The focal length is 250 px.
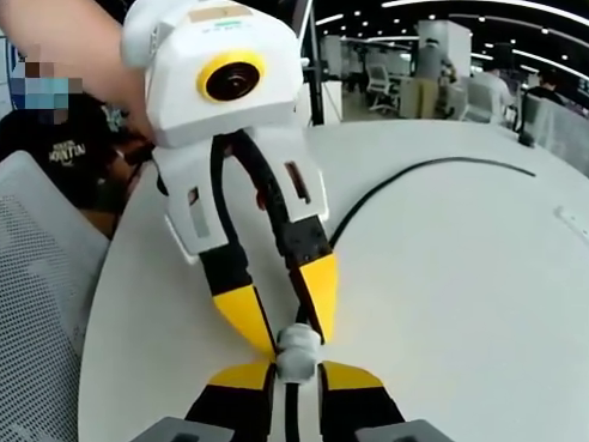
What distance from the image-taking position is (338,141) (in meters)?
0.43

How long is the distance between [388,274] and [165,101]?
0.571 feet

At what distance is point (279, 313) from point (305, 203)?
72mm

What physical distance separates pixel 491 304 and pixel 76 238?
0.38 meters

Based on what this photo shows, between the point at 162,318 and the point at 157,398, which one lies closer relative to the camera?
the point at 157,398

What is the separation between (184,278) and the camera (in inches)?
7.25

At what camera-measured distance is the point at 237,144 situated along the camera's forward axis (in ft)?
0.49

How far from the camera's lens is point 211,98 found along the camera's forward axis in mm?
95

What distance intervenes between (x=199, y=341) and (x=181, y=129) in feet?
0.40

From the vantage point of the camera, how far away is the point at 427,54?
97.15 inches

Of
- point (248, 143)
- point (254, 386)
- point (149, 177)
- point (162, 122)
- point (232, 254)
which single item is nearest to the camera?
point (254, 386)

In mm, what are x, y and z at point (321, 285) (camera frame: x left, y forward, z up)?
(-14, 128, -34)

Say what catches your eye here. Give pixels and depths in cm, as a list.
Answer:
- gland (298, 355): 10.8 cm

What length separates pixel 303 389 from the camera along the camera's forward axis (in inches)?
4.29

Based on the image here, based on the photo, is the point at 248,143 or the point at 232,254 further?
the point at 248,143

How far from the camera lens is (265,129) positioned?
0.14 meters

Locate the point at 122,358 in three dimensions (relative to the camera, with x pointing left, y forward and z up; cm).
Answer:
(11.5, 12.1, -9.0)

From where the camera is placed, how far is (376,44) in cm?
411.2
